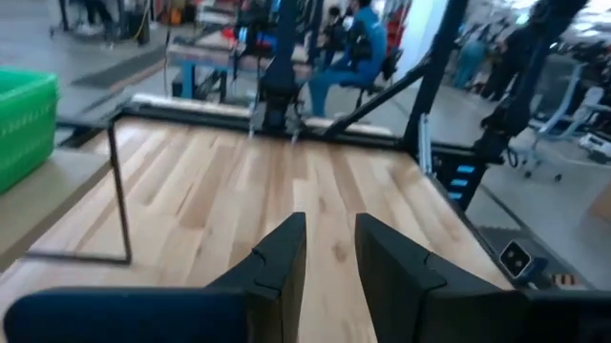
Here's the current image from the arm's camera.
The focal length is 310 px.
The distance separating the green basket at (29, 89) from the fingertips is 25.8 cm.
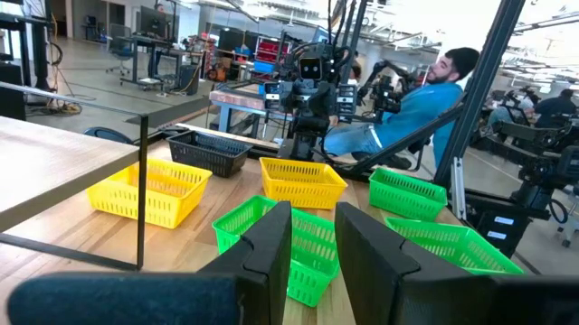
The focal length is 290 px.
The distance separating the bright green basket at (306, 251) from the fingertips is 32.4 cm.
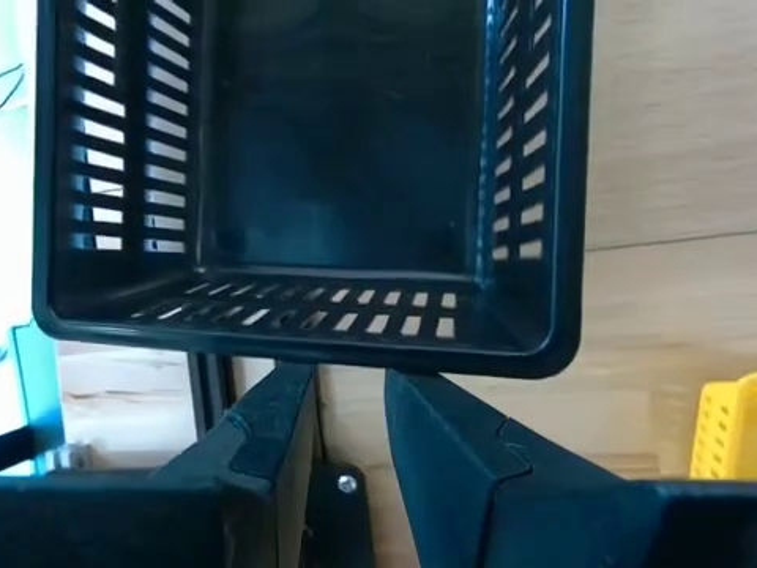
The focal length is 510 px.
The distance separating the yellow basket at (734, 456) from the fingertips is 21.4 cm.
